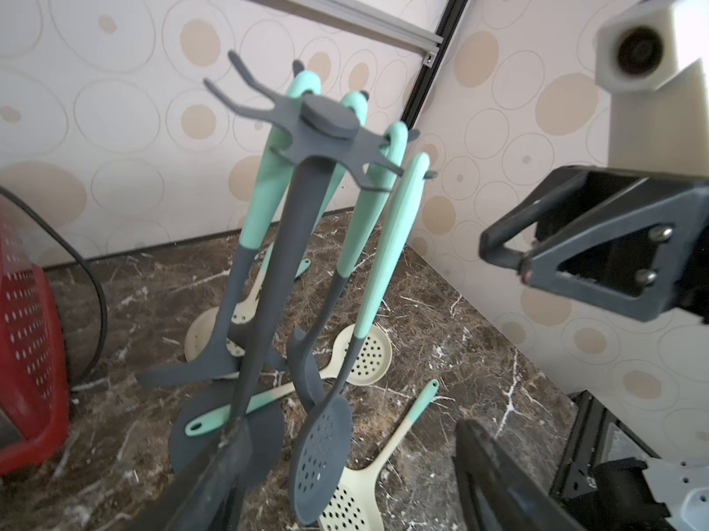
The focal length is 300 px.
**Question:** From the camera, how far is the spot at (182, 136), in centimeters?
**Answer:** 50.5 centimeters

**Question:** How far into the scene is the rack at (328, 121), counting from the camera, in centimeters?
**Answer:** 12.4 centimeters

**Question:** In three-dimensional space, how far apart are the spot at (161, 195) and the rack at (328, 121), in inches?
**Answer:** 21.5 inches

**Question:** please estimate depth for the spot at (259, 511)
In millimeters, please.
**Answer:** 347 millimeters

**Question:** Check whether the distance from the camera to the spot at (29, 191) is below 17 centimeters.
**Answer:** no

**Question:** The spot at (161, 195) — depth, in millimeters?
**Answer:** 543 millimeters

